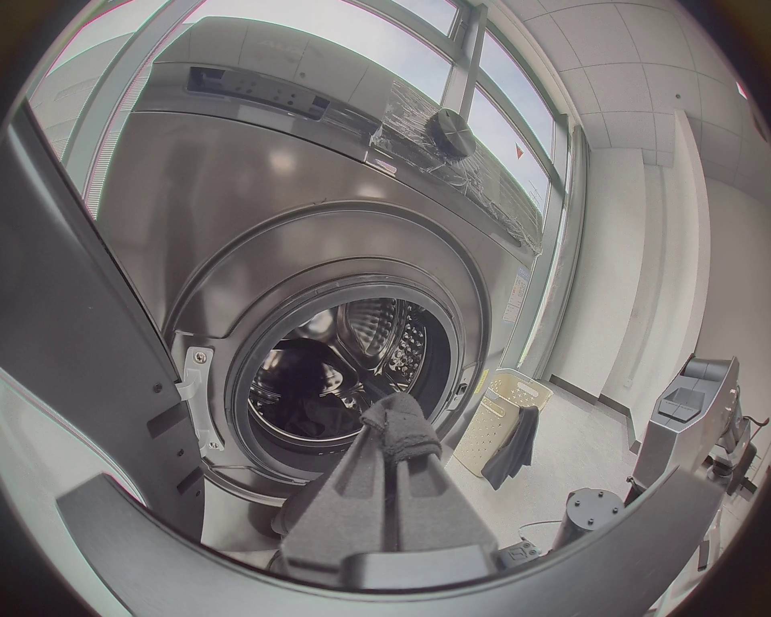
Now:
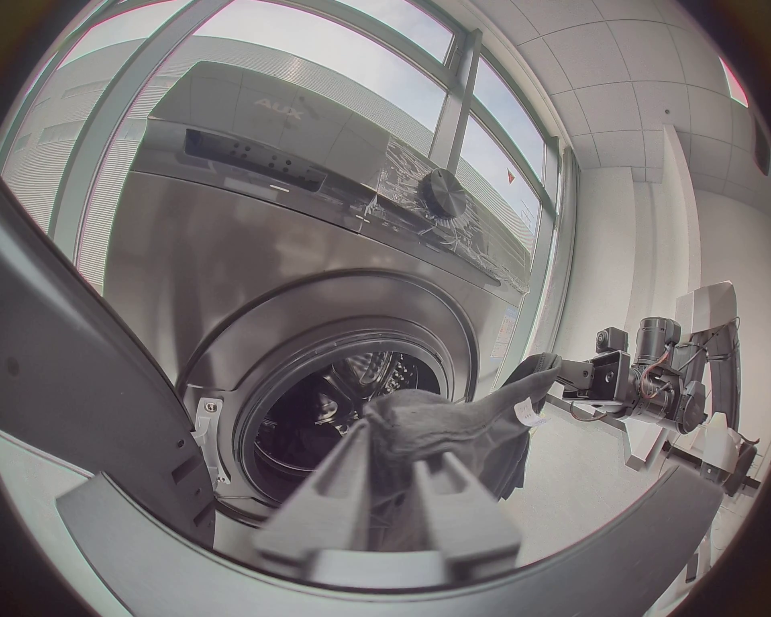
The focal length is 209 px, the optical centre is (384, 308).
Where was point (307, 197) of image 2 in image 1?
[310, 123]
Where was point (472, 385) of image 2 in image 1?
[483, 349]
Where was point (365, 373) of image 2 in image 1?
[370, 344]
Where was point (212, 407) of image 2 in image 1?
[202, 358]
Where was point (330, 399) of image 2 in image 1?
[335, 371]
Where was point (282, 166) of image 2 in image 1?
[287, 99]
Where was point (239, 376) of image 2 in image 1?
[232, 320]
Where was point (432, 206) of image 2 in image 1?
[440, 143]
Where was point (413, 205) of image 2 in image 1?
[421, 140]
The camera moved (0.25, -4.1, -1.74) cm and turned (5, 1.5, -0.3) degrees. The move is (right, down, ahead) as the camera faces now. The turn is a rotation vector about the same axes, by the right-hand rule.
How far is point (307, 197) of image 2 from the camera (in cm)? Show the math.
Same point in image 1: (310, 123)
Lens distortion: too large to triangulate
Estimated depth ≈ 15.2 cm
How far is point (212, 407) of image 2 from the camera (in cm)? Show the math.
Same point in image 1: (202, 358)
Lens distortion: too large to triangulate
Estimated depth ≈ 15.2 cm
